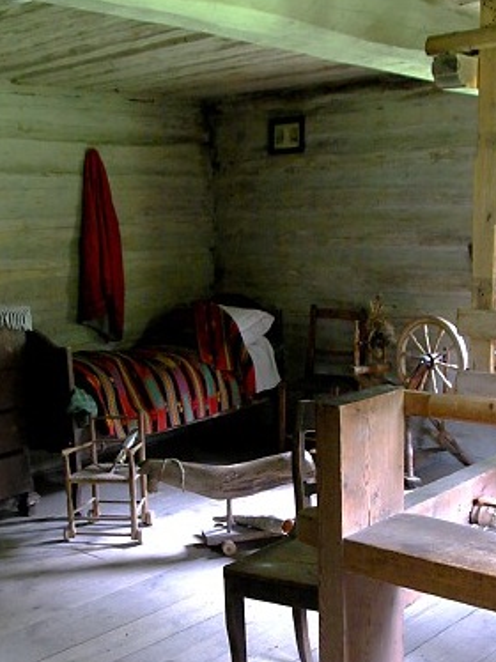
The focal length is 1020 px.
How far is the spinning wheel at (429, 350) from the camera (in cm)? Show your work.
Edge pixels: (433, 315), (433, 393)
True size ~ 30.4 cm
Apparent size = 393 - 315 = 78 px
Distance from the camera = focal length * true size / apparent size = 1020 * 30.4 / 78 = 397.5 cm
